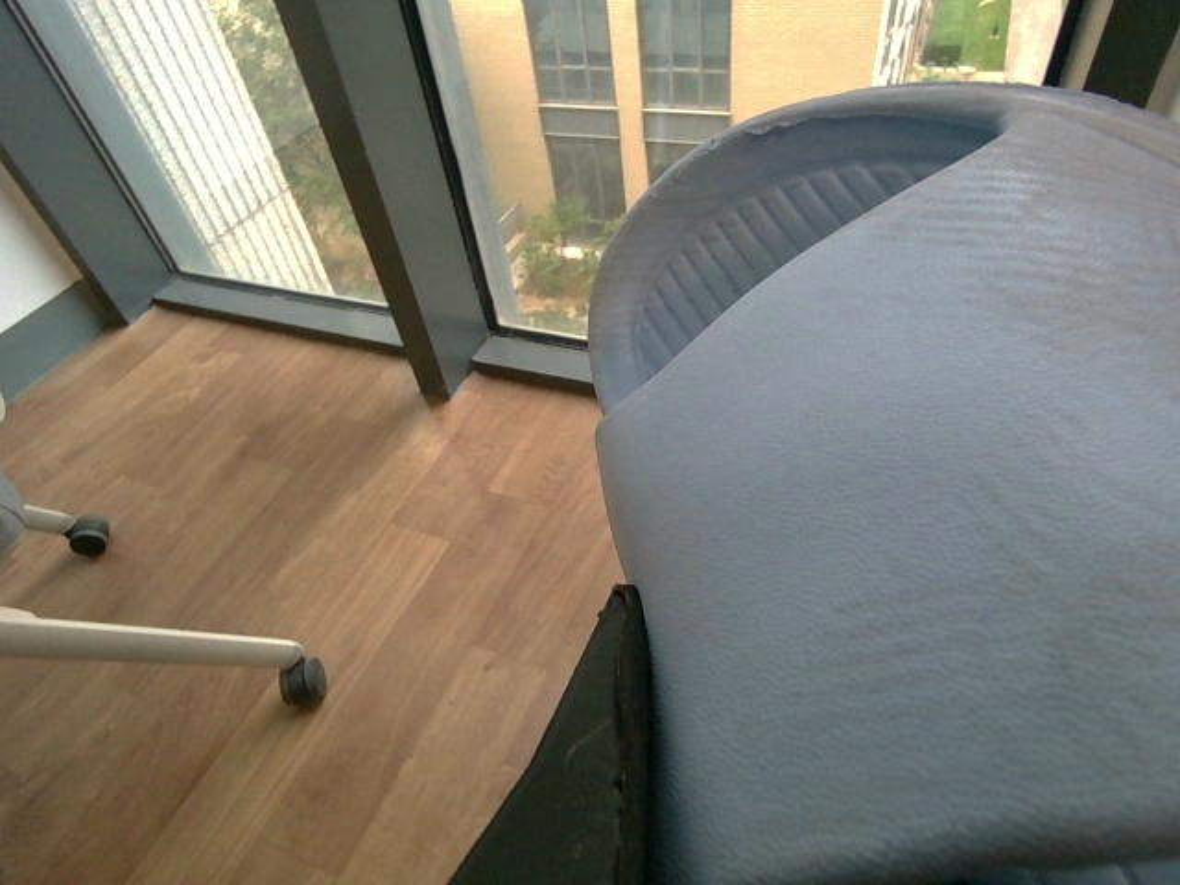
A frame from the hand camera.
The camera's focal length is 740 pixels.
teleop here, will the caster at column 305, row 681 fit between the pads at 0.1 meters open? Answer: yes
